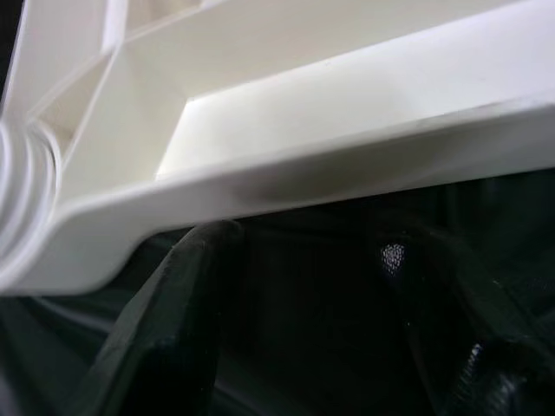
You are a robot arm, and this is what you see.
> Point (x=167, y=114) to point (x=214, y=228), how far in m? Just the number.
0.093
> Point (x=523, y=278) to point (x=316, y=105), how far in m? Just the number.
0.088
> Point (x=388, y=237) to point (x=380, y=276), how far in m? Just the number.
0.012
